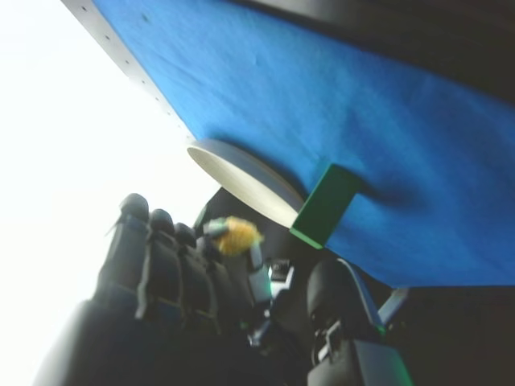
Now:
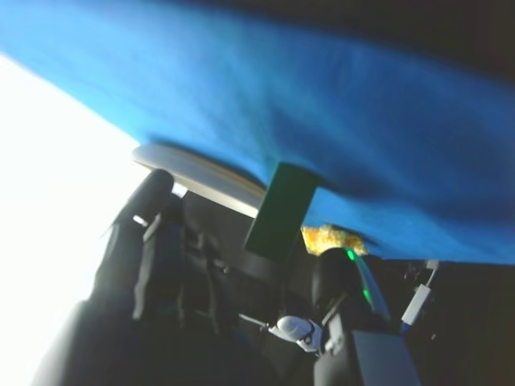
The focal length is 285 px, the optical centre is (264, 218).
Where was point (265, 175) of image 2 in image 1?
[309, 176]
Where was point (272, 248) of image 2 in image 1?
[315, 233]
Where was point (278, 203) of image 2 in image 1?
[326, 197]
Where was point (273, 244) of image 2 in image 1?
[317, 230]
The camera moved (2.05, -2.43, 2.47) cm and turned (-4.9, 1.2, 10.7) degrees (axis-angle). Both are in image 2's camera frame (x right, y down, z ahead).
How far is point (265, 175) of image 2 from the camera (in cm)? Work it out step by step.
In image 1: (309, 176)
Lens distortion: small
With the camera's turn undone = (309, 176) rotated by (4.9, -1.2, -10.7) degrees = (293, 144)
Shift in y = 144 - 175 = -31 px
Pixels from centre = 144 - 218 = -74 px
Depth = (focal length * move down - pixels from centre * move ahead) / shift = (285 * (-2.43) - (-74) * 2.47) / (-31) = (-692.55 - (-182.78)) / (-31) = -509.77 / (-31) = 16.4 cm
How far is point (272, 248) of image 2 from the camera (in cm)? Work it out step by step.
In image 1: (315, 233)
Lens distortion: small
With the camera's turn undone = (315, 233) rotated by (4.9, -1.2, -10.7) degrees = (309, 200)
Shift in y = 200 - 248 = -48 px
Pixels from centre = 200 - 218 = -18 px
Depth = (focal length * move down - pixels from centre * move ahead) / shift = (285 * (-2.43) - (-18) * 2.47) / (-48) = (-692.55 - (-44.46)) / (-48) = -648.09 / (-48) = 13.5 cm
